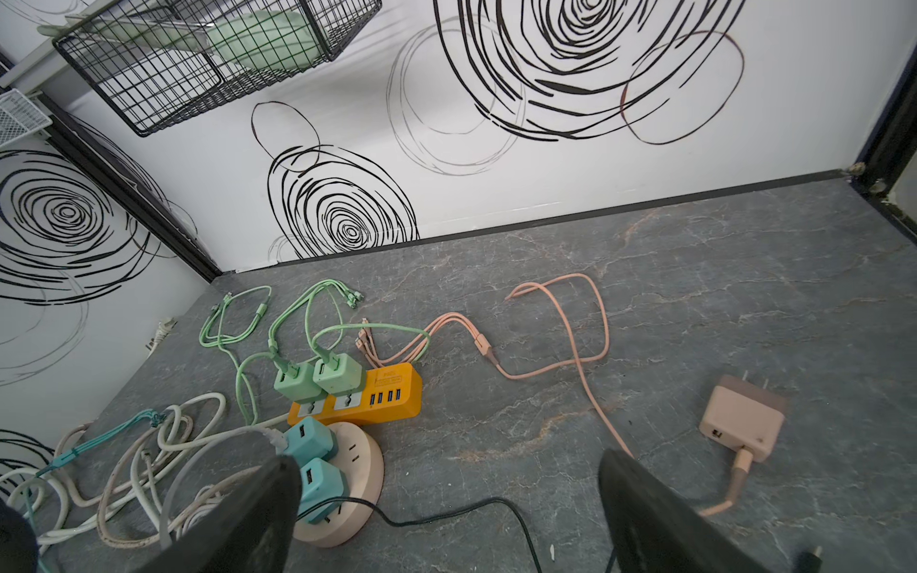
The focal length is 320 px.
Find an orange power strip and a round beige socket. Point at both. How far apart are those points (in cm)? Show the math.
Orange power strip: at (387, 400), depth ≈ 35.0 cm
Round beige socket: at (358, 458), depth ≈ 31.9 cm
Difference in the image plane ≈ 4.9 cm
Depth difference = 35.0 - 31.9 = 3.1 cm
Straight-line distance = √(difference in the image plane² + depth difference²) = √(4.9² + 3.1²) = 5.8 cm
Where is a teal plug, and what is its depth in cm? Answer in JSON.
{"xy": [323, 478], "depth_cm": 27.2}
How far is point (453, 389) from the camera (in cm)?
36.6
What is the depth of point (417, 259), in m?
0.549
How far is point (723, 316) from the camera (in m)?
0.318
